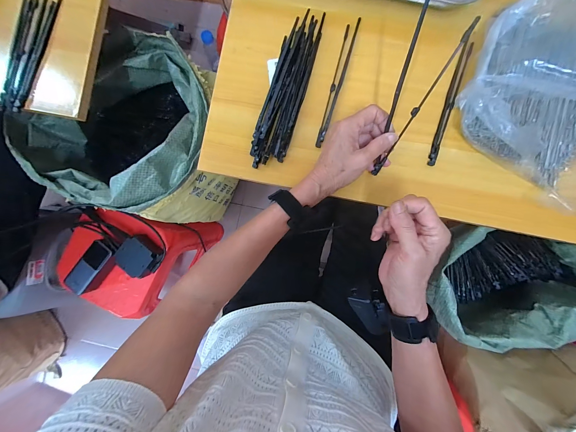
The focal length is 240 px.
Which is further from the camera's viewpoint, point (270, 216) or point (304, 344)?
point (304, 344)

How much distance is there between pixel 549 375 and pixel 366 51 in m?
0.692

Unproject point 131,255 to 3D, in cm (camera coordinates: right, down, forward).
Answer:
(-35.3, 8.8, 55.1)

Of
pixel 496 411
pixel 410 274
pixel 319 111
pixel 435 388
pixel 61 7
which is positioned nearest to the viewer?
pixel 410 274

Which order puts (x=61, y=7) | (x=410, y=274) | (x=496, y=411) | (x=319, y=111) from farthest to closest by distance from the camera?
(x=496, y=411) → (x=61, y=7) → (x=319, y=111) → (x=410, y=274)

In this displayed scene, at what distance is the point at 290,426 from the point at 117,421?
14.3 cm

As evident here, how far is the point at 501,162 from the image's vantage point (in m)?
0.320

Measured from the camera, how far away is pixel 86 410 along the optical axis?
0.169 meters

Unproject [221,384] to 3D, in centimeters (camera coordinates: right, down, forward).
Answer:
(-6.3, 15.9, 23.1)

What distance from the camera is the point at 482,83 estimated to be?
0.303 meters

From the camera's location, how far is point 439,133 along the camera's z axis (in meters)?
0.332

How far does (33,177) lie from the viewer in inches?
17.41

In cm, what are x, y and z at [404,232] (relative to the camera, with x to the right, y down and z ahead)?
(11.8, 1.6, 24.6)

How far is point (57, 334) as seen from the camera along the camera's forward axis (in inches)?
31.54

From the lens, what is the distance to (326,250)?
1.855 feet

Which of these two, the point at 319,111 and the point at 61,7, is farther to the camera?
the point at 61,7

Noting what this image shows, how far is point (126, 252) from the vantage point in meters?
0.556

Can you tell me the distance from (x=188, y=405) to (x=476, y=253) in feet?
2.102

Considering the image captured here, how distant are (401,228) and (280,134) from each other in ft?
0.654

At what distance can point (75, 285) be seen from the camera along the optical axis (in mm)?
549

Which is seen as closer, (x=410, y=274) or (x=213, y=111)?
(x=410, y=274)

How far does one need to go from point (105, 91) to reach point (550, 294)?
3.629ft

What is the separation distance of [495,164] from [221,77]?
1.317 feet
